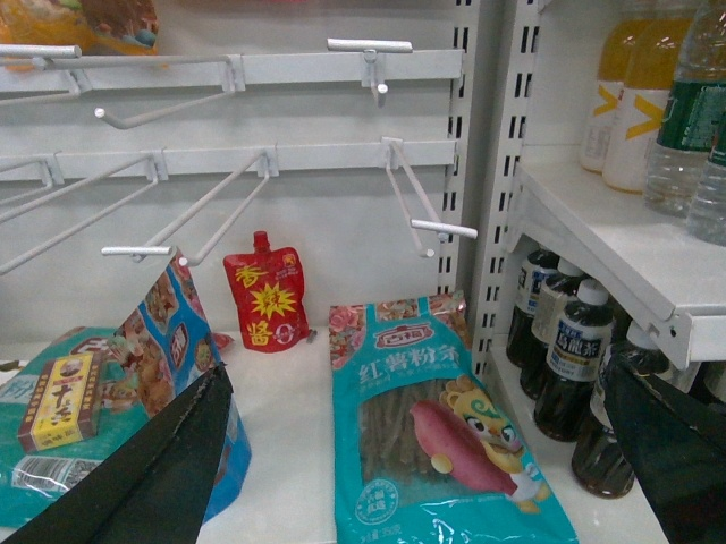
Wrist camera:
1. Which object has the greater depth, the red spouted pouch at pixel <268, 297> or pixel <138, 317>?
the red spouted pouch at pixel <268, 297>
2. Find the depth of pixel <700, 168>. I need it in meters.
approximately 0.388 meters
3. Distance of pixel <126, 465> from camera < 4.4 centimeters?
no
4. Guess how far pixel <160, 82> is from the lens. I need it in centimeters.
approximately 48.0 centimeters
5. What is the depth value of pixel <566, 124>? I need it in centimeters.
approximately 56.7 centimeters
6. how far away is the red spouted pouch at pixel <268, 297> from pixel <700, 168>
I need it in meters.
approximately 0.491 meters
